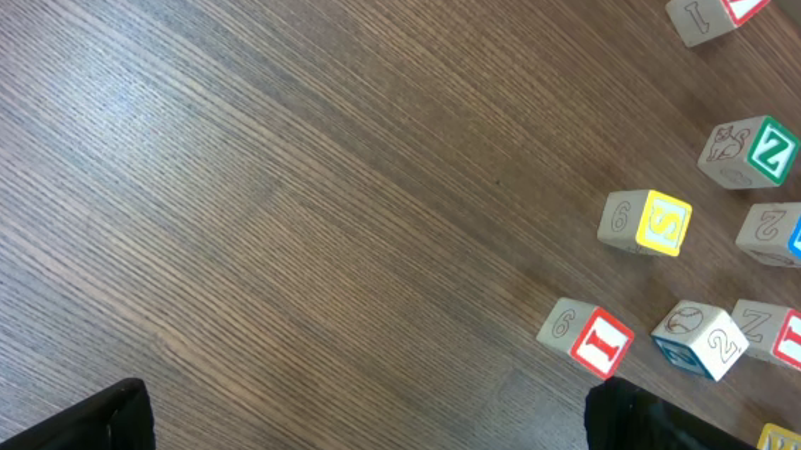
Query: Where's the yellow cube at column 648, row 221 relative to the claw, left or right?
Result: right
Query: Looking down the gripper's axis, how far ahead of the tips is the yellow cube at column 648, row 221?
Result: 5.9 inches
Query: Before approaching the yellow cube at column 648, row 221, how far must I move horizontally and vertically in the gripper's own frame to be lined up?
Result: right 5.6 inches / down 1.0 inches
